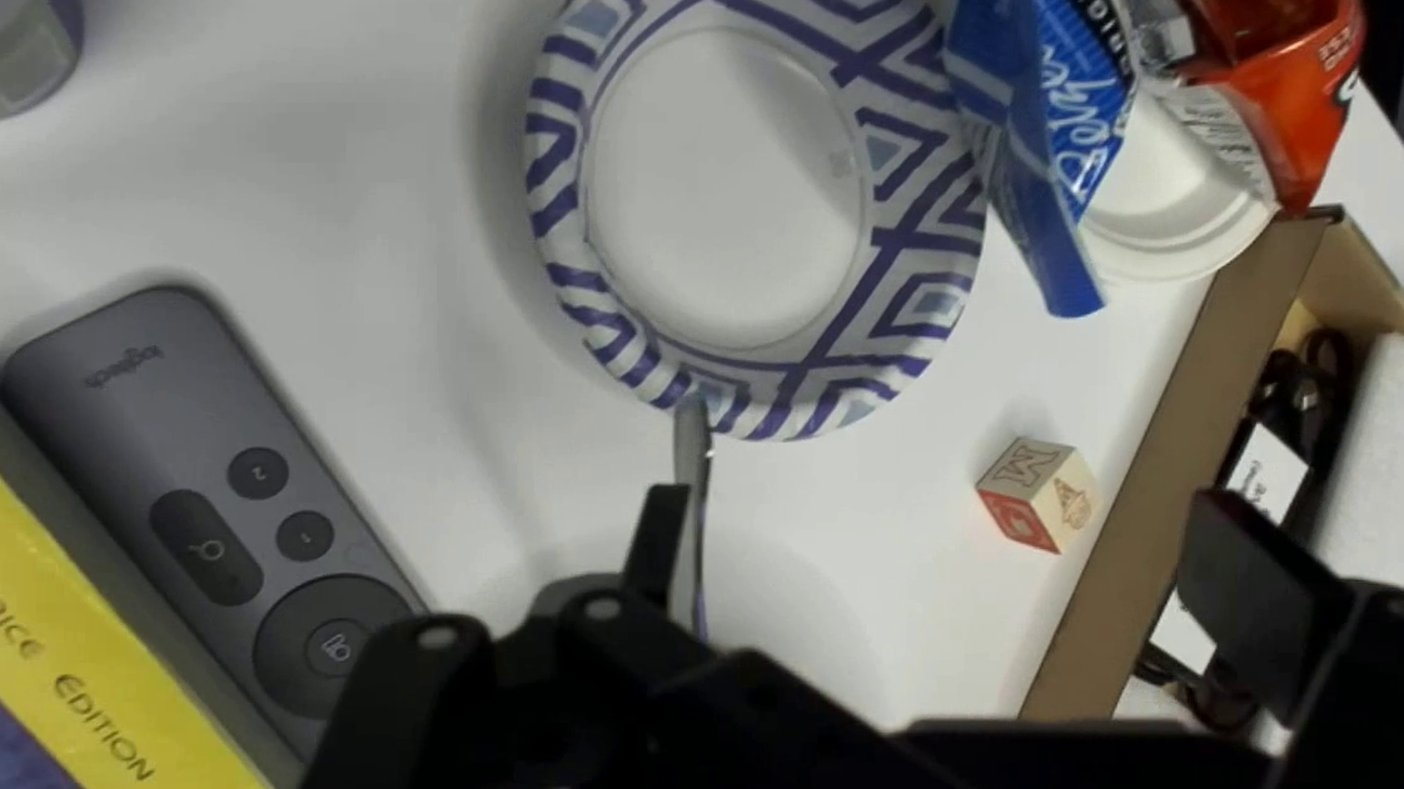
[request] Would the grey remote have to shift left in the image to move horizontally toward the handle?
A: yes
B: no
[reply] B
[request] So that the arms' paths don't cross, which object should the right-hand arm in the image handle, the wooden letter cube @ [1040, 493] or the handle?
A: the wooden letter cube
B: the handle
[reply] A
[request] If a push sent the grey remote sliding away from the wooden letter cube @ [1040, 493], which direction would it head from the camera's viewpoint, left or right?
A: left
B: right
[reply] A
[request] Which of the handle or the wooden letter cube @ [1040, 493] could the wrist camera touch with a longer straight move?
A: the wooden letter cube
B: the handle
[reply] A
